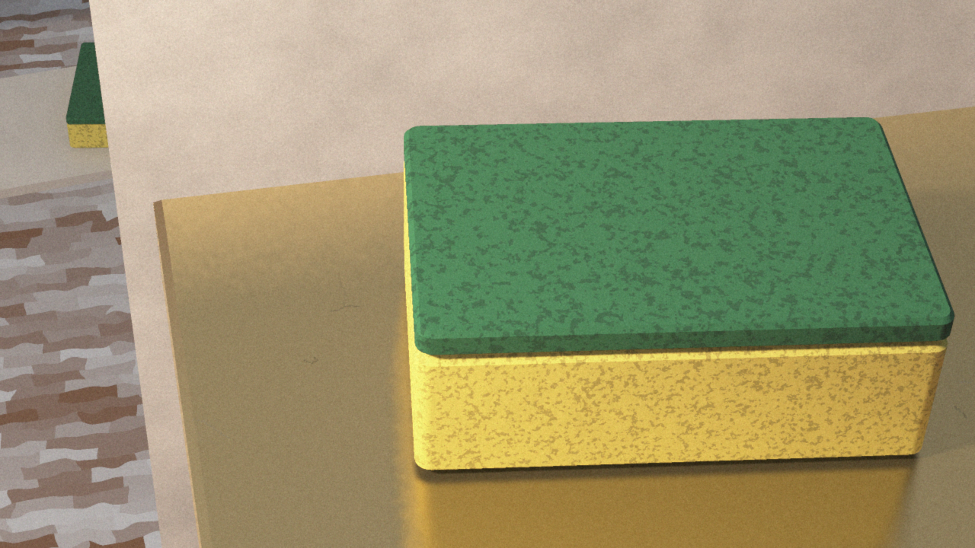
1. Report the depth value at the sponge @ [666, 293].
350 mm
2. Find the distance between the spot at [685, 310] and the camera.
346 mm
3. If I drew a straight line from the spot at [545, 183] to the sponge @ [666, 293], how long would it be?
40 mm
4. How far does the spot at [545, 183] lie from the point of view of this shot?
375 mm
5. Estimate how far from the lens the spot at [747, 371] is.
351 mm
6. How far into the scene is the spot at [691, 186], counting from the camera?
375 mm
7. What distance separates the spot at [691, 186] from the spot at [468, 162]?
45 mm
